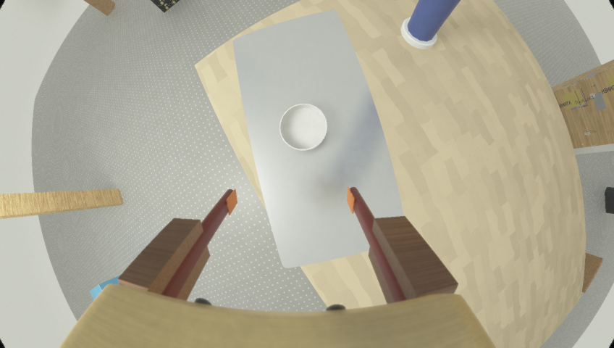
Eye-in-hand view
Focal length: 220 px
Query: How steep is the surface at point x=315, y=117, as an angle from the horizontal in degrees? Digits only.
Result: 0
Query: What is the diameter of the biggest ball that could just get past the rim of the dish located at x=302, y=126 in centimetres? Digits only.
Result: 8.8
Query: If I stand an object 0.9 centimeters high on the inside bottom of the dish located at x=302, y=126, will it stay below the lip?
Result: yes
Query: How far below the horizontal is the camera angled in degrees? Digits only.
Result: 84
